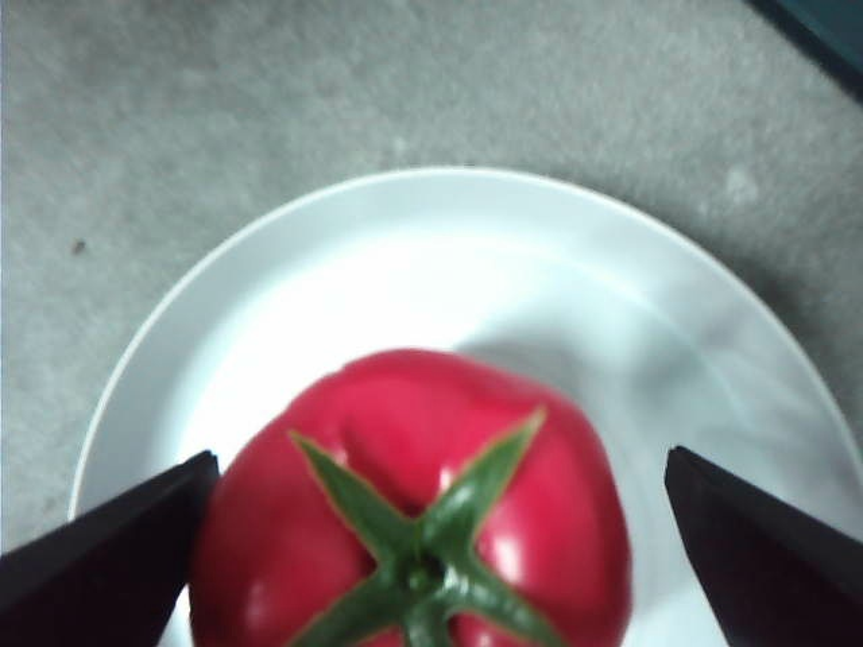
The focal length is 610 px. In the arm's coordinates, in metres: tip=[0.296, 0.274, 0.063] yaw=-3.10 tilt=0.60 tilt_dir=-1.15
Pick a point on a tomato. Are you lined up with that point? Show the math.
Tomato: pixel (426, 499)
Spot straight below the gripper: (447, 467)
Error right in the picture ≈ 0.004 m
Error up in the picture ≈ -0.003 m
Picture right, in the arm's axes = (cos(yaw), sin(yaw)) = (cos(-3.10), sin(-3.10)) = (-0.999, -0.042)
Picture up, in the arm's axes = (-sin(yaw), cos(yaw)) = (0.042, -0.999)
Move = error right × picture right + error up × picture up = 0.004 × (-0.999, -0.042) + (-0.003) × (0.042, -0.999) = (-0.004, 0.003) m
New position = tip + move = (0.296, 0.274) + (-0.004, 0.003) = (0.292, 0.277) m
Distance to move = √((-0.004)² + 0.003²) = 0.005 m
Lined up (within 0.02 m)? 0.005 < 0.02, so yes
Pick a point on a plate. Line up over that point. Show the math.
Plate: pixel (541, 276)
Spot straight below the gripper: (447, 467)
Error right in the picture ≈ 0.017 m
Error up in the picture ≈ 0.045 m
Picture right, in the arm's axes = (cos(yaw), sin(yaw)) = (cos(-3.10), sin(-3.10)) = (-0.999, -0.042)
Picture up, in the arm's axes = (-sin(yaw), cos(yaw)) = (0.042, -0.999)
Move = error right × picture right + error up × picture up = 0.017 × (-0.999, -0.042) + 0.045 × (0.042, -0.999) = (-0.015, -0.046) m
New position = tip + move = (0.296, 0.274) + (-0.015, -0.046) = (0.281, 0.228) m
Distance to move = √((-0.015)² + (-0.046)²) = 0.048 m
Lined up to begin with (within 0.02 m)? 0.048 ≥ 0.02, so no
